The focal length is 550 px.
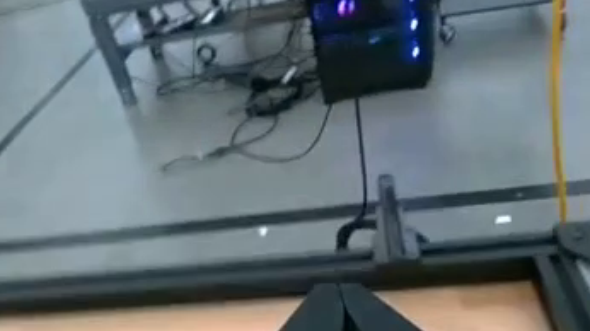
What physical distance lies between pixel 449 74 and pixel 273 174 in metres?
0.97

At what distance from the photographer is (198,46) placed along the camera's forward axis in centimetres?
319.8

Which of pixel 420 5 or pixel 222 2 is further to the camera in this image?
pixel 222 2

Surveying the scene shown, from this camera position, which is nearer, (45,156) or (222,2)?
(45,156)

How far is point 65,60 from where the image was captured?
11.970 feet

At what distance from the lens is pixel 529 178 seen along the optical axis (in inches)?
70.01

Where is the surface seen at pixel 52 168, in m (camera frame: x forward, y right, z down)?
(2.449, -1.088, 0.014)

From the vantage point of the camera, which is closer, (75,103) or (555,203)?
(555,203)

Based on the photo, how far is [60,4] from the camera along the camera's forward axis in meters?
4.84

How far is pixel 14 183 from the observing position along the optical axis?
2.41 m

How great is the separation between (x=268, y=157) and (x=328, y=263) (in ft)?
6.02

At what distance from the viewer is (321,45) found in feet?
7.62

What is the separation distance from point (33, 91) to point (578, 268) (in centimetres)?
351.1

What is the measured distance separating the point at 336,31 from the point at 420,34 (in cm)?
34.4

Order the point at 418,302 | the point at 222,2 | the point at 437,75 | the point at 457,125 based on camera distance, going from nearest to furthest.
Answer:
the point at 418,302, the point at 457,125, the point at 437,75, the point at 222,2

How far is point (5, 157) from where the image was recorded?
8.649 feet

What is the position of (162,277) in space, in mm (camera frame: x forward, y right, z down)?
(354, -86, 73)

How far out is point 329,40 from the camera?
2.32 m

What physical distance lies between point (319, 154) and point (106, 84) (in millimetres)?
1624

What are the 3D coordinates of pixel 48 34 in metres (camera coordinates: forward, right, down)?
(4.184, -1.851, -0.971)

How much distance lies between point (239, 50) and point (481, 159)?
1619 mm

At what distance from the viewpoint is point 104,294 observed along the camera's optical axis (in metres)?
0.35

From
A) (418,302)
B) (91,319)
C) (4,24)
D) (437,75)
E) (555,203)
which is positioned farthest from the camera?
(4,24)
